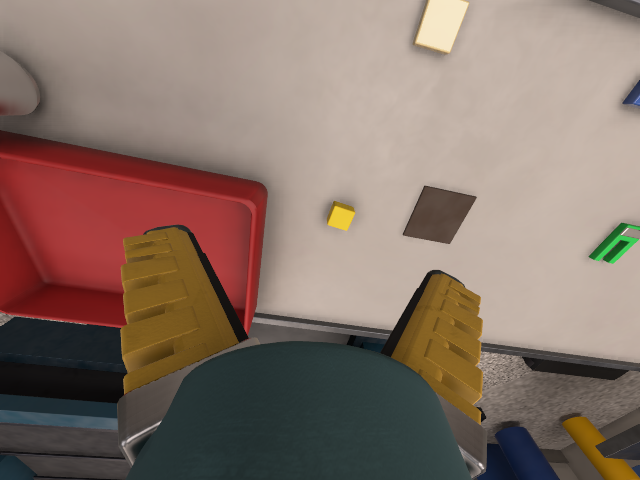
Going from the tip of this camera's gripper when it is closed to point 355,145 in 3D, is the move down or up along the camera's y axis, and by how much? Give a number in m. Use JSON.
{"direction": "up", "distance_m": 0.151}

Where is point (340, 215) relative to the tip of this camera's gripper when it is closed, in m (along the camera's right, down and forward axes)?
(0.036, -0.055, 0.233)

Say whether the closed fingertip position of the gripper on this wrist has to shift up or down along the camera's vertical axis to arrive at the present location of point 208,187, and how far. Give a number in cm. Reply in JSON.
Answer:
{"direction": "up", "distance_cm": 8.2}

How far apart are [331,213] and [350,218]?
0.031m

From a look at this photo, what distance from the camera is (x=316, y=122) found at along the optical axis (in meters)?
0.307

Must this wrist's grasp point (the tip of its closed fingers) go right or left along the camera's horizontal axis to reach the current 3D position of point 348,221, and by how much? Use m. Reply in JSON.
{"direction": "right", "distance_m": 0.049}

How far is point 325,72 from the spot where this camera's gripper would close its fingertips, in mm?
277

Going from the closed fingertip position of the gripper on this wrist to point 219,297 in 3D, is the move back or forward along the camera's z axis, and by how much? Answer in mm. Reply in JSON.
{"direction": "back", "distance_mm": 44}

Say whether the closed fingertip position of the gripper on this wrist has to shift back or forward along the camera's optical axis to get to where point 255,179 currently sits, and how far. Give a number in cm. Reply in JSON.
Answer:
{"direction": "forward", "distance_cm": 22.7}

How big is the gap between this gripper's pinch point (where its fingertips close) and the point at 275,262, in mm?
317

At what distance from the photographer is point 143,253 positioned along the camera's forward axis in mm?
80

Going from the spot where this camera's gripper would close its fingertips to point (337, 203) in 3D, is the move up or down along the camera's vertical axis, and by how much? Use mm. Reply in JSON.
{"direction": "up", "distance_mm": 74}

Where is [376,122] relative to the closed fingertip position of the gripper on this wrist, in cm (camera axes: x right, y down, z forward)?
(8.1, -17.7, 19.1)

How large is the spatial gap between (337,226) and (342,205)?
0.111 ft

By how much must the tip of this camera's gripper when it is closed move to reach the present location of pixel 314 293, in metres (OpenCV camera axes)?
(-0.007, 0.092, 0.346)

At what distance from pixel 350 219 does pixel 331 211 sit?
3.2cm

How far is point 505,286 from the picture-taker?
461 millimetres

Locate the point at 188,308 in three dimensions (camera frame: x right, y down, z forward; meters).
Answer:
(-0.037, 0.019, 0.064)

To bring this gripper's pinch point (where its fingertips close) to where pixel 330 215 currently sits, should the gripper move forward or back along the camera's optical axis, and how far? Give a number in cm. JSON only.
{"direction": "forward", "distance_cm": 23.6}

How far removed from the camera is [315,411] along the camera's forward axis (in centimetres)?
3.4
